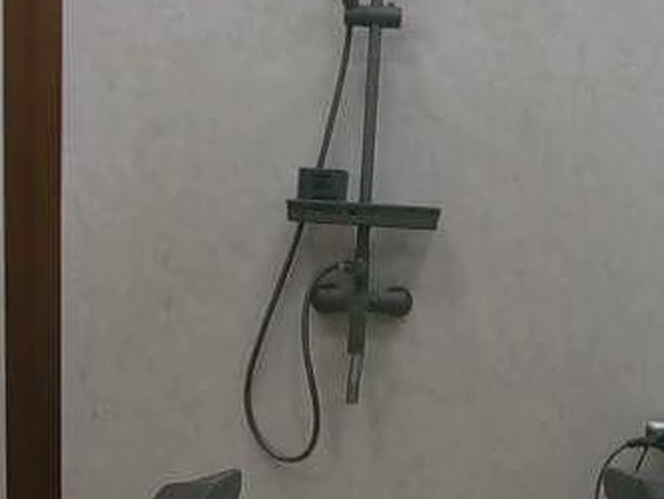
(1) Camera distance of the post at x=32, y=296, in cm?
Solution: approximately 76.4cm
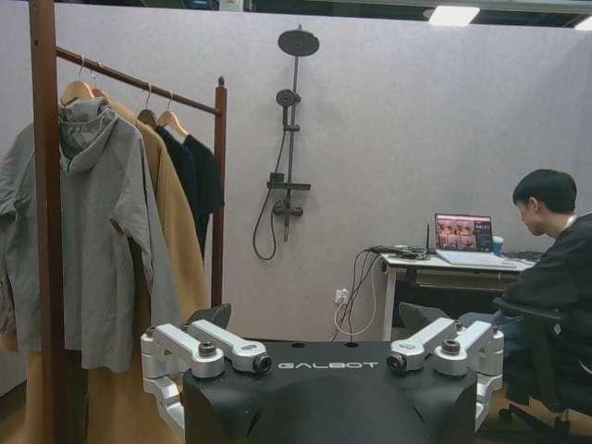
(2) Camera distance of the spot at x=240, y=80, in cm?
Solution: approximately 235.1cm
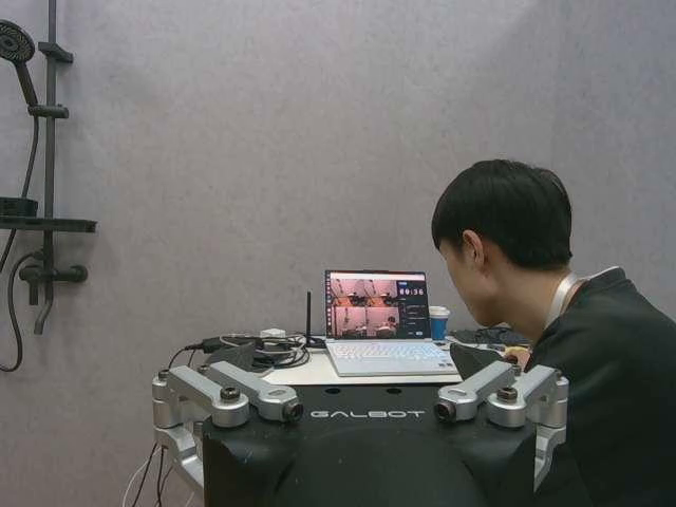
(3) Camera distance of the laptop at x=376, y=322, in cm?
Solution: approximately 134.4cm
